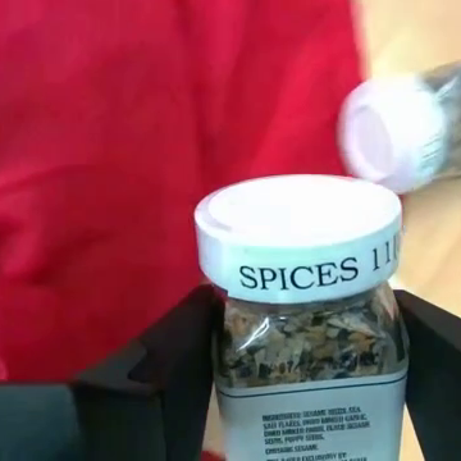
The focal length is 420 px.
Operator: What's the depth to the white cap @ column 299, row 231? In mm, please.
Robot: About 81 mm from the camera.
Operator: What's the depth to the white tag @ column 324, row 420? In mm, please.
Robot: About 87 mm from the camera.
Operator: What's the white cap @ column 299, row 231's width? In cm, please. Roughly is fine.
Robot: Best guess: 4 cm.
